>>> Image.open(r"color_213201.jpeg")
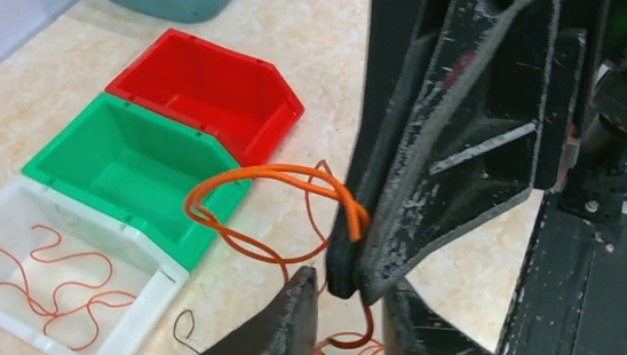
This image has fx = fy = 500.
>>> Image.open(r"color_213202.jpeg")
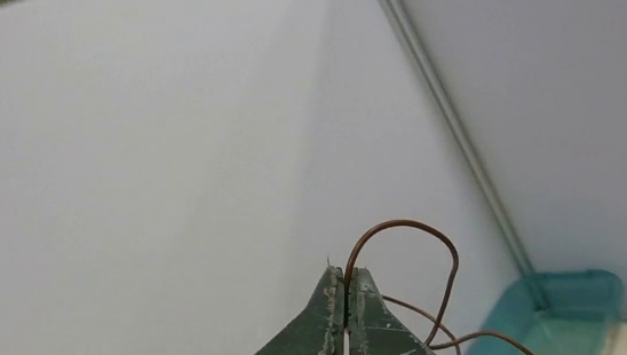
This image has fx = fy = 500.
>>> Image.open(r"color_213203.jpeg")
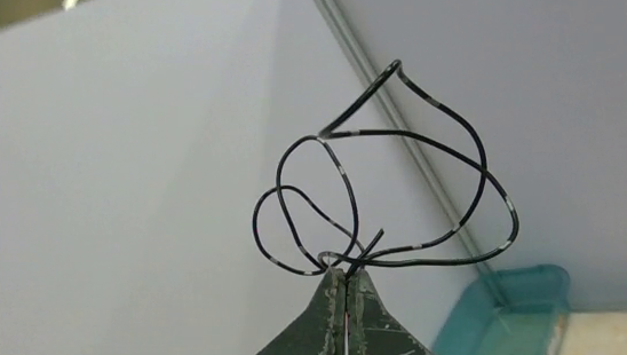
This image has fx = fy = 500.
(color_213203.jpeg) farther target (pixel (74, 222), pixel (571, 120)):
pixel (571, 120)
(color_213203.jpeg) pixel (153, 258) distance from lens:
705 mm
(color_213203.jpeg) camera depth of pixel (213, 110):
814 mm
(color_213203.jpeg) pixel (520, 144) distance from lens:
926 mm
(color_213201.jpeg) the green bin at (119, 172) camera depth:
579 mm
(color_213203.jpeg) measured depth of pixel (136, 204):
707 mm
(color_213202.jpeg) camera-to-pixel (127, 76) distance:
663 mm
